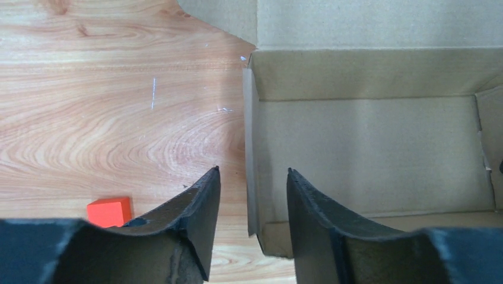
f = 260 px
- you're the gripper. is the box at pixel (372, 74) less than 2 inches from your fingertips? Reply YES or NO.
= NO
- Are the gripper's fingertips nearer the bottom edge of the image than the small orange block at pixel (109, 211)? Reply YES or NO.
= NO
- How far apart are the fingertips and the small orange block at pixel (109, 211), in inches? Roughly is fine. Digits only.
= 4
